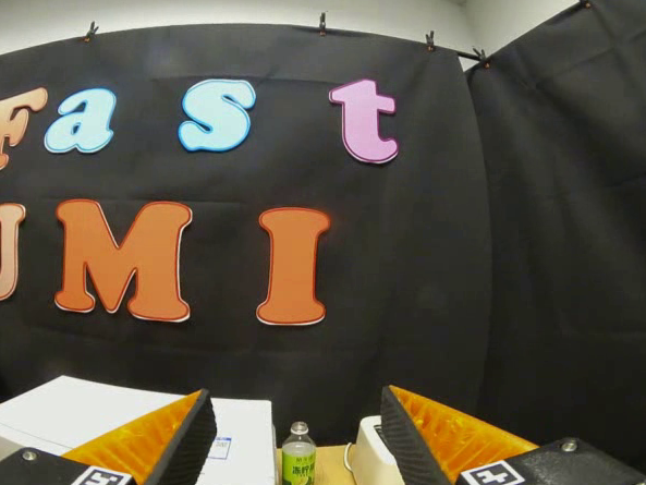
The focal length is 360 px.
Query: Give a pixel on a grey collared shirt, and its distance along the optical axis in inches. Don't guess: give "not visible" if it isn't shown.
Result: not visible
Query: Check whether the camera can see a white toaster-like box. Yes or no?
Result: yes
